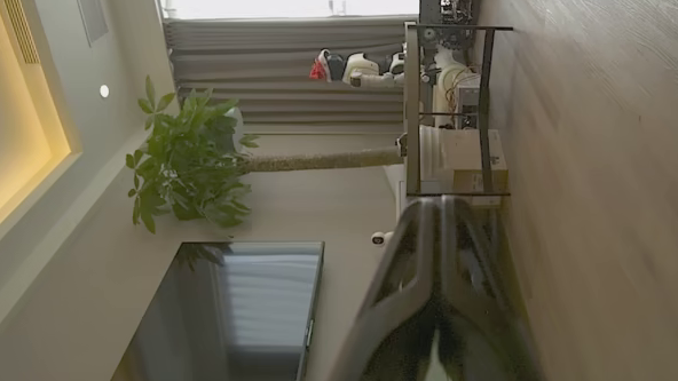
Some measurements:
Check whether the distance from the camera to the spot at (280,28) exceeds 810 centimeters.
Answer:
no
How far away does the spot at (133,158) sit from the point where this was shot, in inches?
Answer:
Looks like 155.6 inches.
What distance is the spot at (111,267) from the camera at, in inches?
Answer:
136.3 inches.
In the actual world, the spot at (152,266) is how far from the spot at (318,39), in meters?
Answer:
Approximately 1.782 meters.
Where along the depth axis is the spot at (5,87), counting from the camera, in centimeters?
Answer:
It's about 341.7 centimeters away.
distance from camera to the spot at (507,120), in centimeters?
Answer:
Looks like 256.7 centimeters.
